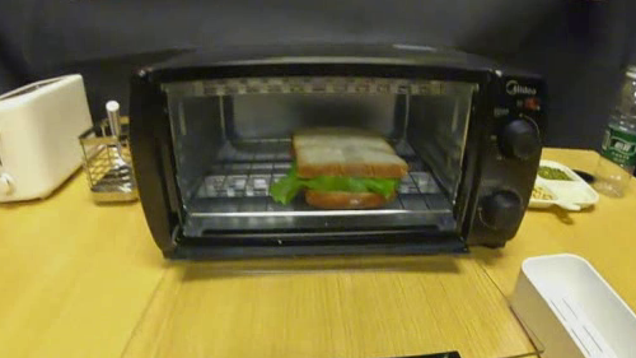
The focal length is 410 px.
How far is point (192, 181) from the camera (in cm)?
34.3
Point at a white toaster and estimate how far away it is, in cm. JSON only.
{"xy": [24, 125], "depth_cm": 37.5}
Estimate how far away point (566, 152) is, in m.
0.62
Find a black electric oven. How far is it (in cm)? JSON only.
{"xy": [211, 150], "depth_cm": 41.6}
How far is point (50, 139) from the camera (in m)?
0.43
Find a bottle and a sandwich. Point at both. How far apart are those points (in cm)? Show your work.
Bottle: at (625, 128), depth ≈ 42.0 cm
Sandwich: at (347, 172), depth ≈ 33.4 cm
Gap in the image plane ≈ 37.4 cm
Depth gap = 42.0 − 33.4 = 8.6 cm
Distance = √(gap in the image plane² + depth gap²) = √(37.4² + 8.6²) = 38.4 cm
